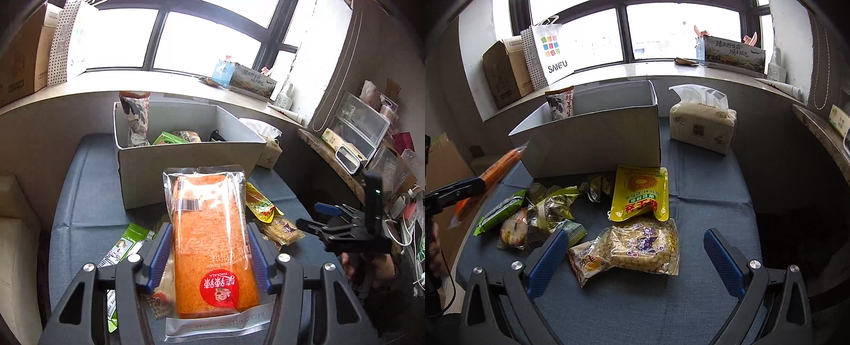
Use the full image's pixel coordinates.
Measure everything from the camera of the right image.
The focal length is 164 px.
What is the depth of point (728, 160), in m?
0.29
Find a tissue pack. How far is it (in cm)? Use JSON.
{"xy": [701, 127], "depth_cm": 29.2}
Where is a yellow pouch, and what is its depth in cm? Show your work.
Pixel: (640, 194)
Edges: (614, 193), (668, 193)
Size in pixels = 668 − 614 = 54 px
Actual size ≈ 8.1 cm
Depth = focal length × actual size / size in pixels = 164 × 8.1 / 54 = 24.6 cm
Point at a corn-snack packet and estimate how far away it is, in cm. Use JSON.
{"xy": [646, 247], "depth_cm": 16.7}
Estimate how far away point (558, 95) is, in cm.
34.5
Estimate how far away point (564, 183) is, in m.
0.30
